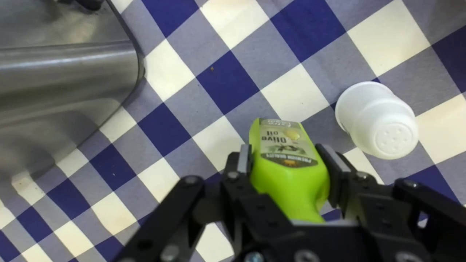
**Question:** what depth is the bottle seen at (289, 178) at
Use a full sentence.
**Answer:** The bottle seen at (289, 178) has a depth from the camera of 13.4 cm.

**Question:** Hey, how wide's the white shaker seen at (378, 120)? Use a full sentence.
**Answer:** The white shaker seen at (378, 120) is approximately 3.9 cm in width.

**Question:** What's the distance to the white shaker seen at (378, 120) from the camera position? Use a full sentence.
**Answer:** From the viewpoint of this photo, the white shaker seen at (378, 120) is 15.8 cm away.

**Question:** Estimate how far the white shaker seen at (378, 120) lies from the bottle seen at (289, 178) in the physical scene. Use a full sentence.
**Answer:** The bottle seen at (289, 178) and the white shaker seen at (378, 120) sit about 6.9 cm from each other.

